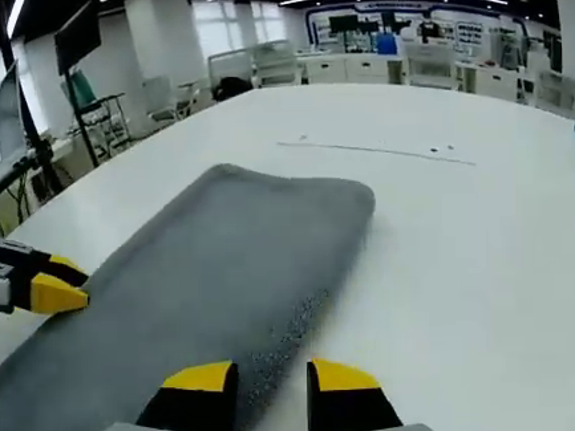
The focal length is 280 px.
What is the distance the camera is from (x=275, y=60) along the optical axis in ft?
8.441

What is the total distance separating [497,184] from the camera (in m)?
0.260

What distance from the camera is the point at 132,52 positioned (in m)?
3.779

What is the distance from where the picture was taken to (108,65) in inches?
137.97

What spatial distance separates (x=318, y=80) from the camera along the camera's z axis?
8.389 ft

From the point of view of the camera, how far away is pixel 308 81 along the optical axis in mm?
2635

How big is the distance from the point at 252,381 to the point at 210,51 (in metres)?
5.778

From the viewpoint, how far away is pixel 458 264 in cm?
18.0

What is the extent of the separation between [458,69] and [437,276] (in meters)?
2.648

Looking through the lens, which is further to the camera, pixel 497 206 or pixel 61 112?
pixel 61 112

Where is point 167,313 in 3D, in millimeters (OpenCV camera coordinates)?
(-76, 62, 161)

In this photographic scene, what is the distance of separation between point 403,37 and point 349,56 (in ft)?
3.006

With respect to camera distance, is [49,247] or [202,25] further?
[202,25]

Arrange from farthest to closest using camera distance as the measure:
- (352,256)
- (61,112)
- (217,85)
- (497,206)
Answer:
(61,112) → (217,85) → (497,206) → (352,256)

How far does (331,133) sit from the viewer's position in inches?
17.51

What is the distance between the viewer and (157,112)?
2948 millimetres

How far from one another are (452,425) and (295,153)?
14.25 inches

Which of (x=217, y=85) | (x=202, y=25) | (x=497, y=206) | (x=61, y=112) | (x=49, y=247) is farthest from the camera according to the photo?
(x=202, y=25)

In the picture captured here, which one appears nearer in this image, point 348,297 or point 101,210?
point 348,297

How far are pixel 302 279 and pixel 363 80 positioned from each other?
8.593ft

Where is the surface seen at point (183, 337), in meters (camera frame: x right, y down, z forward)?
(-0.060, 0.071, 0.145)

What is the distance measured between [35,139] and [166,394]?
2.870 feet

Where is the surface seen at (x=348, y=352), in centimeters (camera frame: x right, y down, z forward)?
(3.5, 7.5, 14.2)
